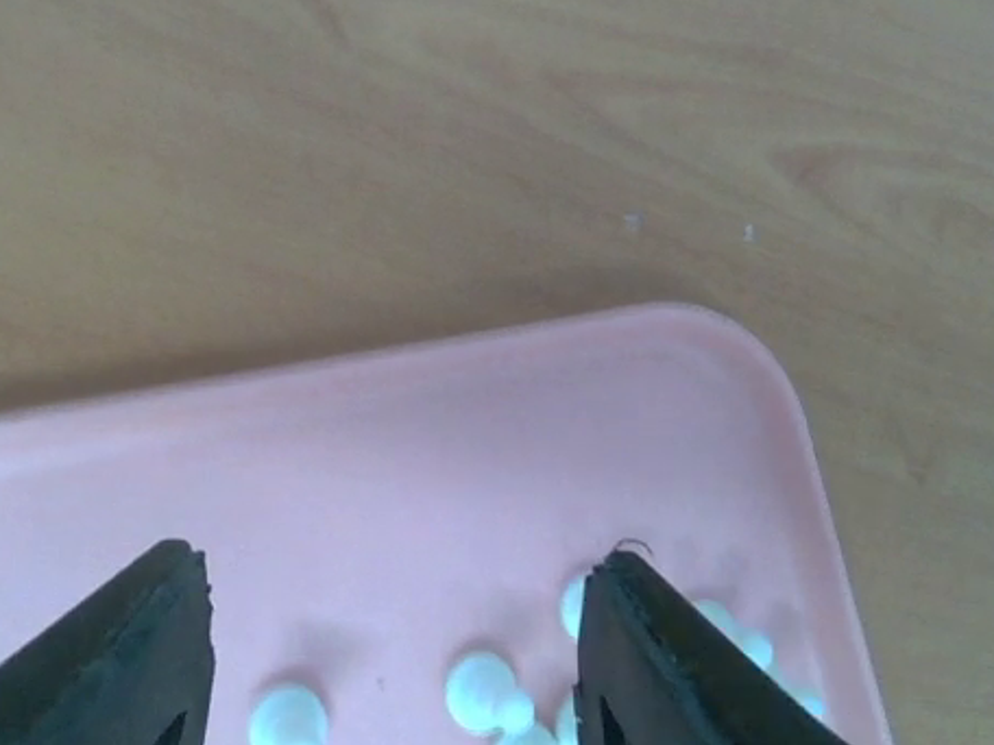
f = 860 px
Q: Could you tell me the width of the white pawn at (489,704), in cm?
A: Around 1.6 centimeters
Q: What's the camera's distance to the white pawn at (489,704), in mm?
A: Around 183 millimeters
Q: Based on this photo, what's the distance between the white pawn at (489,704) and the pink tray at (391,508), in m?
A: Around 0.046 meters
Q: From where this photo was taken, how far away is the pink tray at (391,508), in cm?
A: Around 18.9 centimeters
